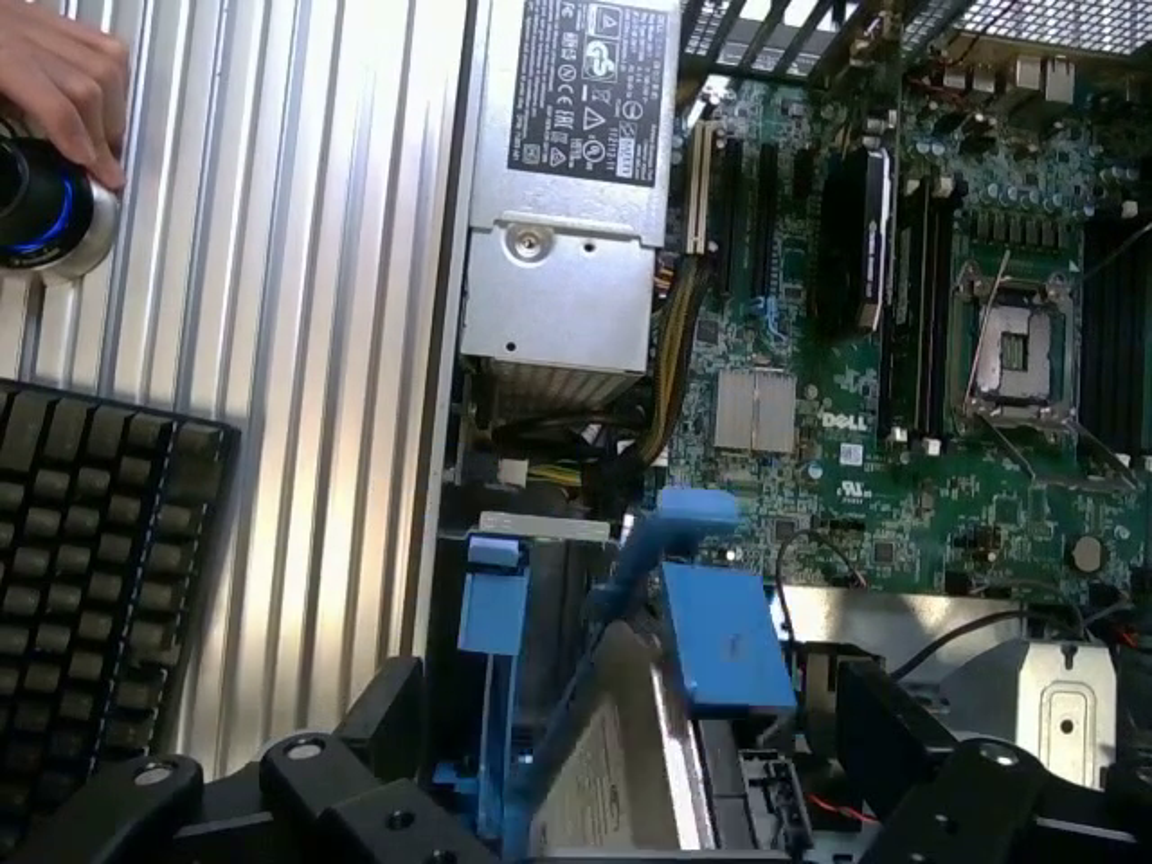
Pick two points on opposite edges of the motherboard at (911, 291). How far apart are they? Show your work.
Real span ≈ 29.0 cm
Opposite edges: (900, 591), (920, 91)
Span in pixels = √((920 - 900)² + (591 - 91)²) = 500 px
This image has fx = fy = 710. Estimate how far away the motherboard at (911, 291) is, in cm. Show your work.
Distance from the camera = focal length × real span / span in pixels = 710 × 29.0 / 500 = 41.2 cm
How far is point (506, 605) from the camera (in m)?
0.24
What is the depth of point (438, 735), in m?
0.27
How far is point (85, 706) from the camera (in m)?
0.34
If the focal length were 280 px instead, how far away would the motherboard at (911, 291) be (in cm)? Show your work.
Distance from the camera = focal length × real span / span in pixels = 280 × 29.0 / 500 = 16.2 cm
